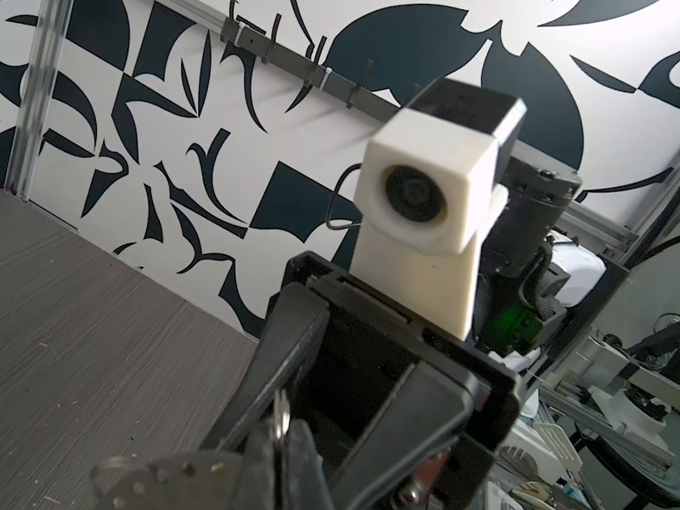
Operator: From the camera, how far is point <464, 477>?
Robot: 6.4 in
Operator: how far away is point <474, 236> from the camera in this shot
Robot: 5.3 in
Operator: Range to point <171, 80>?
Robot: 26.5 in
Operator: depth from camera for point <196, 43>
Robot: 25.6 in
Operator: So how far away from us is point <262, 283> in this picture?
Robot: 31.3 in
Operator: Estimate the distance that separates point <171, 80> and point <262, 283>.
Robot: 15.4 in
